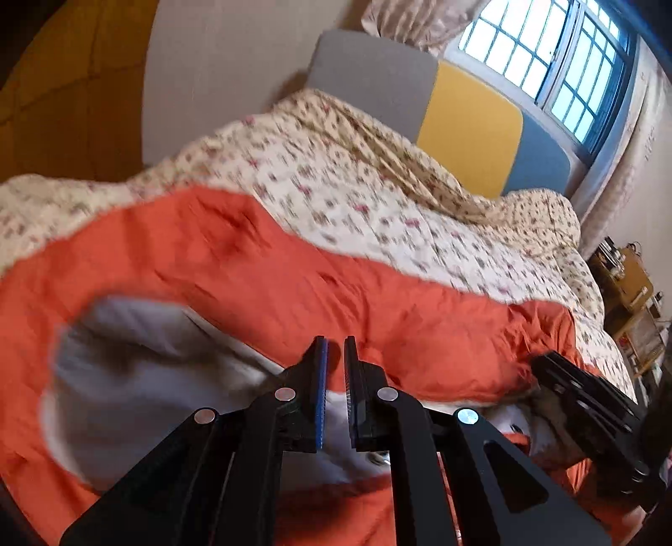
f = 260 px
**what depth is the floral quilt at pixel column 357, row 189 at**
It's roughly 48.0 cm from the lens.

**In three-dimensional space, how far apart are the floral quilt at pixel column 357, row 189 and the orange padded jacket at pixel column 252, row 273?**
Close to 39.7 cm.

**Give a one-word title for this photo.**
Bedroom

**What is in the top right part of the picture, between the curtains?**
It is a window with a grid of bars across its panes.

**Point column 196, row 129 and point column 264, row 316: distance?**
About 135.5 cm.

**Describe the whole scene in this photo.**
A black two-fingered gripper points toward a puffy orange item with a grey lining, which lies in front of floral-patterned bedding. Behind the bedding is a panel in grey, yellow and blue, with a barred window and pale curtains beyond it. Another dark mechanical device is partly visible at the right, near some cluttered wooden furniture.

